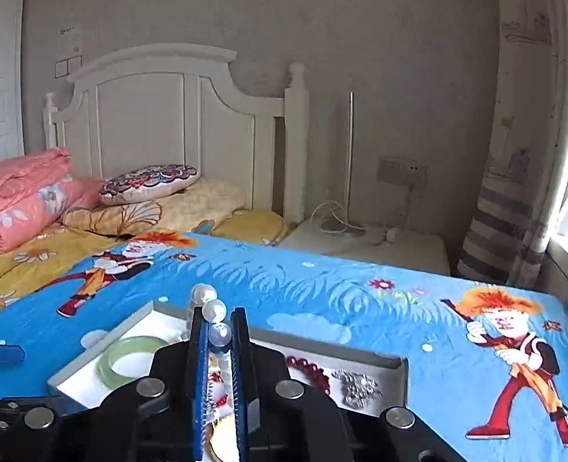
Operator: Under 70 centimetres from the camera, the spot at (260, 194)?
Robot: No
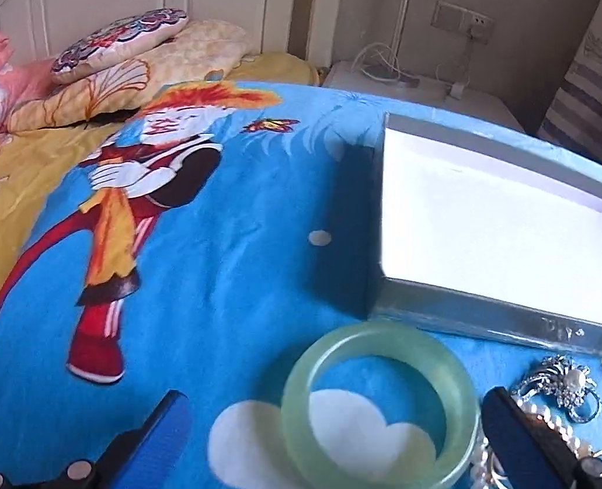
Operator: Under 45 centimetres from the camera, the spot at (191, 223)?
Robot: Yes
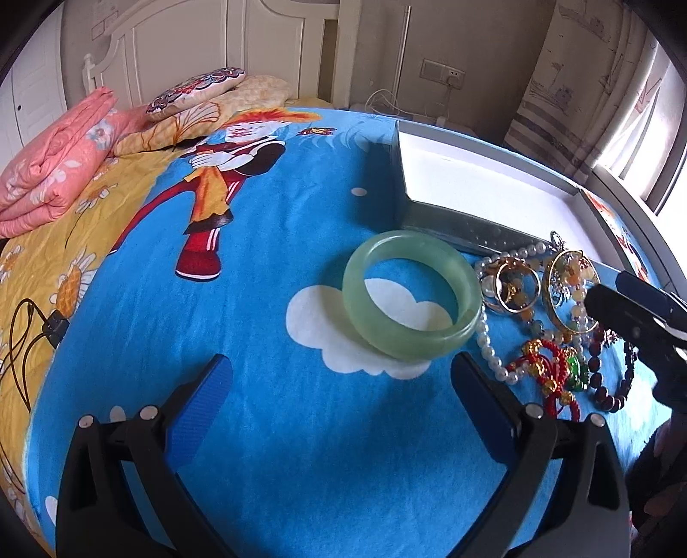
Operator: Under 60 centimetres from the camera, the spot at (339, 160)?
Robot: Yes
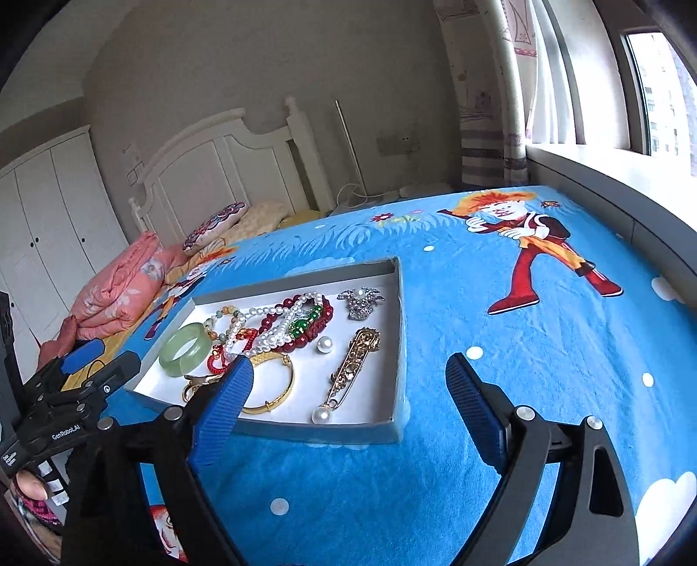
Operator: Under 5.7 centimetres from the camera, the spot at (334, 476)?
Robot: No
